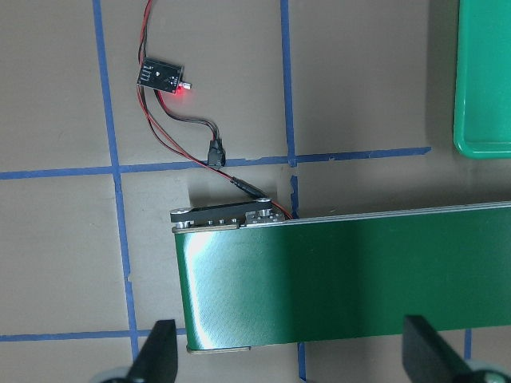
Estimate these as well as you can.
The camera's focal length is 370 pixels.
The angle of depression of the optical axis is 82°.
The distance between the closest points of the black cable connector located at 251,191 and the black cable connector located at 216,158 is 2.1cm.
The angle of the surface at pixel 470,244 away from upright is 88°.
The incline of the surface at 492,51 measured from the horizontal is 1°.
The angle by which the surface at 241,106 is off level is 0°.
